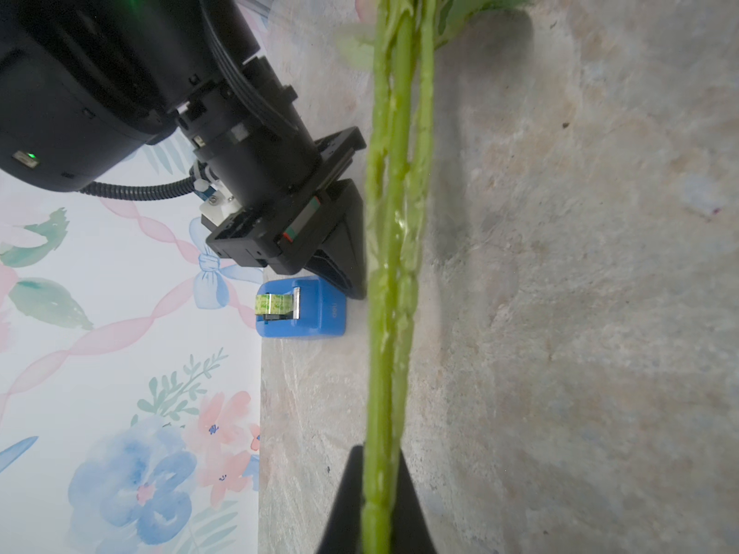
Q: Compared with the surface at (233, 375), is the surface at (375, 315) farther from the camera?
A: no
Q: Camera-to-surface at (691, 478) range? Round it. Tell me briefly.
A: Somewhere near 9 cm.
Q: Looking at this photo, is the surface at (632, 484) farther from the camera than the surface at (55, 424)?
A: no
Q: Compute the depth of the surface at (508, 326) in camera coordinates. Round it. Tell me briefly.
A: The camera is 15 cm from the surface at (508, 326).
Q: For this image, determine the depth of the surface at (593, 114). Round it. Tell me briefly.
A: 12 cm.
Q: Could you work out the distance between the surface at (375, 315) and the surface at (233, 375)? Round it. Tell me briefly.
A: 49 cm
Q: distance the surface at (55, 424) and the surface at (593, 114)
Round it. Tell me briefly.
A: Just about 58 cm.
